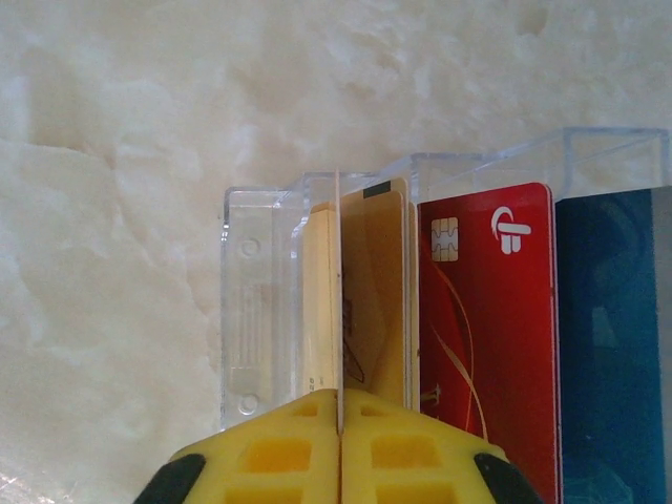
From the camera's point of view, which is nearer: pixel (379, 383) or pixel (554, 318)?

Pixel (554, 318).

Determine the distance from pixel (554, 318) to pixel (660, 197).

Approx. 3.2 cm.

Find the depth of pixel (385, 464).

Approx. 7.1 cm.

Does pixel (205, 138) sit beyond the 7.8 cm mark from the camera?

Yep.

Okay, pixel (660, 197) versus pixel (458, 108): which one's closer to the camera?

Pixel (660, 197).

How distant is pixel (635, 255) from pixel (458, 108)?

Approx. 11.8 cm.

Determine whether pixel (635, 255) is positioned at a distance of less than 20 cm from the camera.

Yep.

